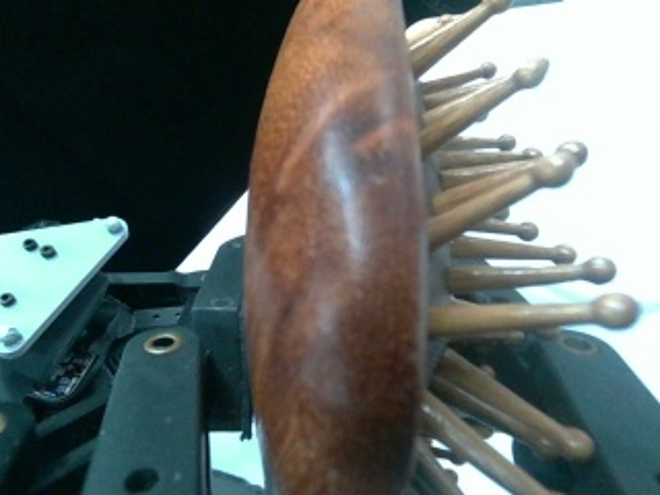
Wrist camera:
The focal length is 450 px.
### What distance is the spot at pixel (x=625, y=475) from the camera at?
5.4 cm

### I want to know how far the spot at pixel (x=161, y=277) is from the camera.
21.4 cm

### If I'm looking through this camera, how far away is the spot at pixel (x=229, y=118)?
121.8 cm

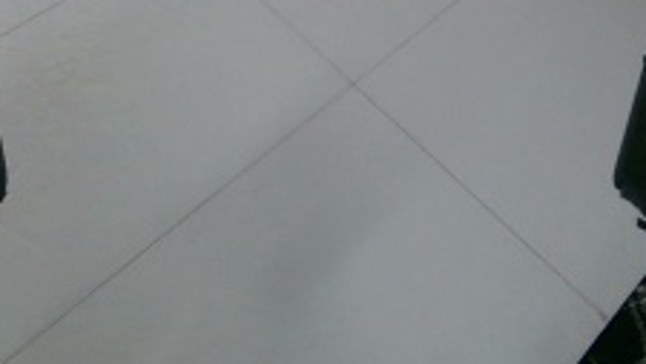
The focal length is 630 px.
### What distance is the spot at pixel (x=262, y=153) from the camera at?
20.3 cm

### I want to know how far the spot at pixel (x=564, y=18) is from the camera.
24.5 cm

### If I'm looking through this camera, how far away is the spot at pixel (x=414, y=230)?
20.1 cm

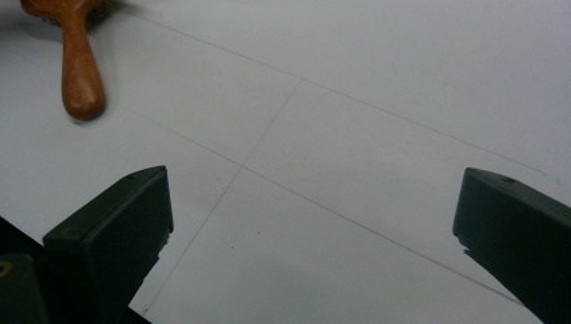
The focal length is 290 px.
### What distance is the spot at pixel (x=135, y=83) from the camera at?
24.7 cm

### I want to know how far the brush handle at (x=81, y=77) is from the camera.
22.9 cm

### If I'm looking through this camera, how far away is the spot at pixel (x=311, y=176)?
20.4 cm

